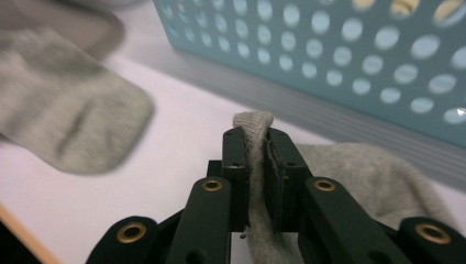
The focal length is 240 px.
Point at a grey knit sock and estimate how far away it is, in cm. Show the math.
Pixel: (75, 112)
Edge pixels: (28, 149), (87, 56)
Size in pixels = √((87 − 28)² + (149 − 56)²) = 110 px
Real size ≈ 7.5 cm
Distance = focal length × real size / size in pixels = 240 × 7.5 / 110 = 16.4 cm
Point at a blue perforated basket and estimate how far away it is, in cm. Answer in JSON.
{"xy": [367, 55], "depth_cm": 11.6}
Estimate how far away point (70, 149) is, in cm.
14.2
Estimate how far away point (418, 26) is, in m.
0.096
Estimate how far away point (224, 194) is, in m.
0.065
